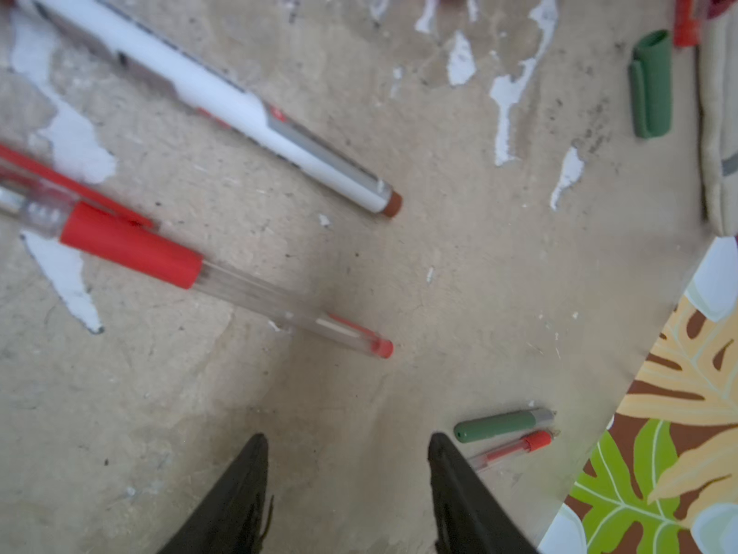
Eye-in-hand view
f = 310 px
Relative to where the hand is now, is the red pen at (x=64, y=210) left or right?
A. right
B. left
B.
